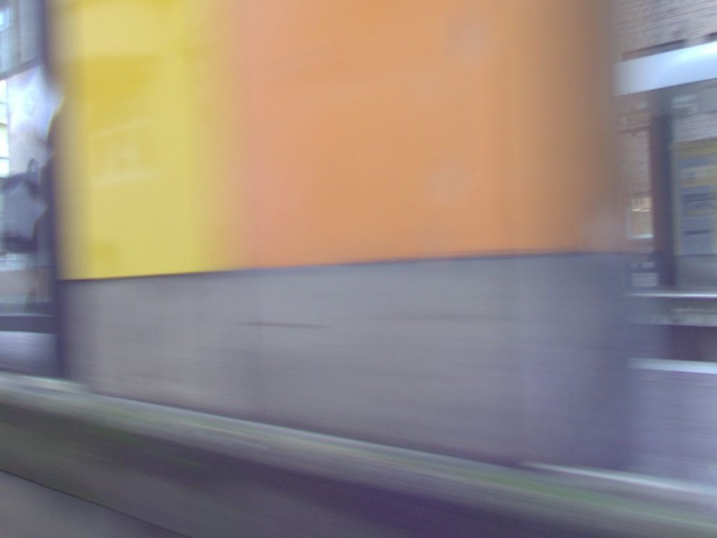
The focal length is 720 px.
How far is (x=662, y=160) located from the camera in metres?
1.52

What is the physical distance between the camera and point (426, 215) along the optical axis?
1664mm

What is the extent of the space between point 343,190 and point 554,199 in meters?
0.52

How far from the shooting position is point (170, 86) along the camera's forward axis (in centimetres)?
227

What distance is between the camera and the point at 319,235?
6.91 feet

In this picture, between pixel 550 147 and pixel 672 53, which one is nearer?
pixel 672 53

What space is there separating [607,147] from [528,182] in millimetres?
176

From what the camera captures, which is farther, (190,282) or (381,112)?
(190,282)

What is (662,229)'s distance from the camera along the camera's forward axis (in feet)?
5.17

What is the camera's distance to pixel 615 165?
1.55 m

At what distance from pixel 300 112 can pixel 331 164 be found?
16 cm

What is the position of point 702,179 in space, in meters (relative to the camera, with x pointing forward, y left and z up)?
(1.49, -0.68, 0.17)

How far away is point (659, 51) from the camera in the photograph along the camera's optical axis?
153cm

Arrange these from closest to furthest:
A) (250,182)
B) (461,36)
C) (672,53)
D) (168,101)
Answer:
(672,53)
(461,36)
(250,182)
(168,101)

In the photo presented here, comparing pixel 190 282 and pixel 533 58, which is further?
pixel 190 282

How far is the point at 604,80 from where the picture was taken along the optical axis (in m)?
1.58

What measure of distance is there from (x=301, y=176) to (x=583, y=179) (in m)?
0.84

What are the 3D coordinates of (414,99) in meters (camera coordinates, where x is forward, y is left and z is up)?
(1.67, -0.12, 0.38)

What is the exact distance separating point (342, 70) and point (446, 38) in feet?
0.90

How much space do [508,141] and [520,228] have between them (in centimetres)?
26

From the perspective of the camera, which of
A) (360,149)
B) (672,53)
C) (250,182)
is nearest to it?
(672,53)

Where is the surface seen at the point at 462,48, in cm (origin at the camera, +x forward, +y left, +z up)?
(164, -23, 48)

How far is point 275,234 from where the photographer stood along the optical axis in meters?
1.91
